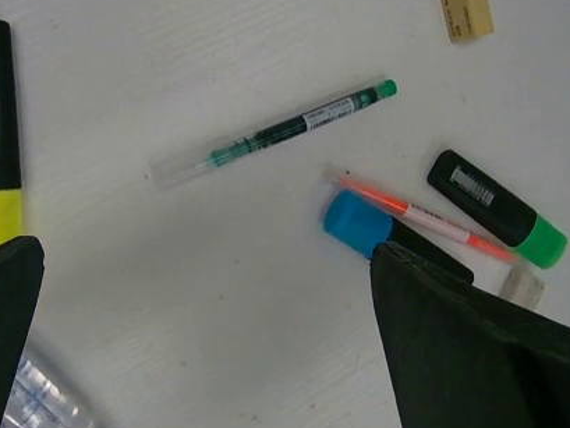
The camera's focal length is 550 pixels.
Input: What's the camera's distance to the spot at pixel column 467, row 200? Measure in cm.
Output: 33
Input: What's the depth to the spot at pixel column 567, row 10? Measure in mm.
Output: 353
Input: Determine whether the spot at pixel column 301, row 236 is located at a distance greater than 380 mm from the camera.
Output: nope
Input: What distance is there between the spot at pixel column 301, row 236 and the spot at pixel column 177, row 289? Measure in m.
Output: 0.07
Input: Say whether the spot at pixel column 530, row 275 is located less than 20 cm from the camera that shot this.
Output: nope
